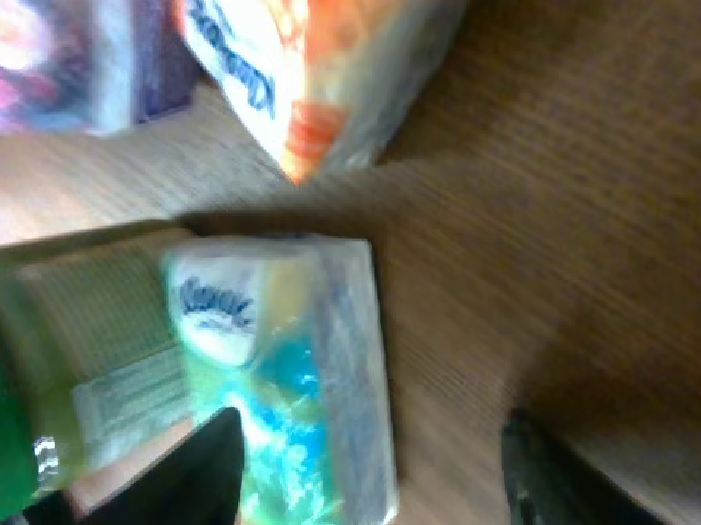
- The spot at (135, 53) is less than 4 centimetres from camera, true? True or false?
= False.
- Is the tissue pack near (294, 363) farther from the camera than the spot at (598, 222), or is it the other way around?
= tissue pack near (294, 363)
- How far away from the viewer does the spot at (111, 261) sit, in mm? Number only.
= 133
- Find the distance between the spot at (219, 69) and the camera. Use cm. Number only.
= 8.8
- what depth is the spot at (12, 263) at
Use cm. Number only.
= 12.2
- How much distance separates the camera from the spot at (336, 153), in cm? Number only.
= 8.4
